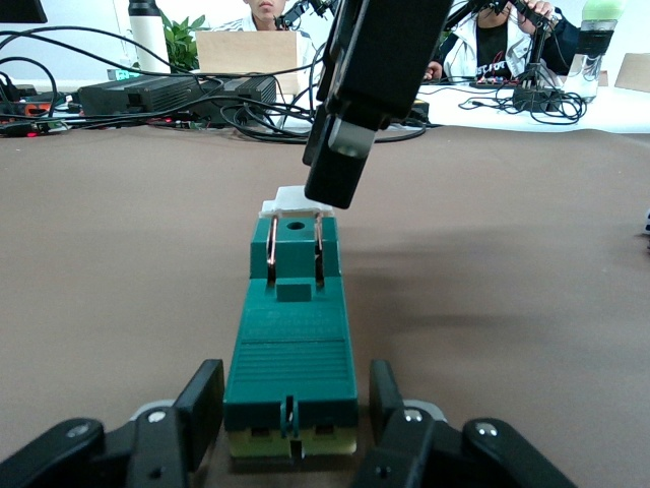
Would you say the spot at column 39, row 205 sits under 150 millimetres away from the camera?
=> No
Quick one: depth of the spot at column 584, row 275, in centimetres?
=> ~24.3 centimetres
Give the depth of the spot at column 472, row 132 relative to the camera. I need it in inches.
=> ~23.4 inches
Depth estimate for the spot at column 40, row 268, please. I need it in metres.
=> ~0.248 metres
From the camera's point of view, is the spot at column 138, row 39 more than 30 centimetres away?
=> Yes
